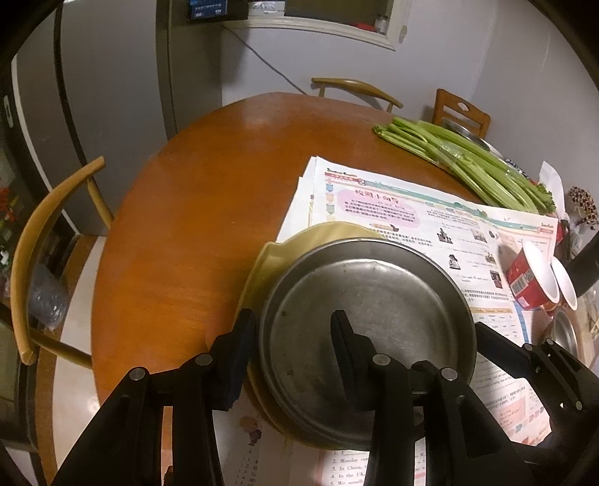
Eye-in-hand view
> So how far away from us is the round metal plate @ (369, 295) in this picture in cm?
14.6 cm
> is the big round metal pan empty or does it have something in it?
The metal pan is empty.
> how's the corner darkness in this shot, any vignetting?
yes, dark top corners
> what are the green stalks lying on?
a brown wooden table, partly on printed paper
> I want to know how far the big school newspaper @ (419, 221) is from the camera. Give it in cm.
26.0 cm
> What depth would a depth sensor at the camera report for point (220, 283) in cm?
18.1 cm
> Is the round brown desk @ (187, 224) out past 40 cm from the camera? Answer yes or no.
No
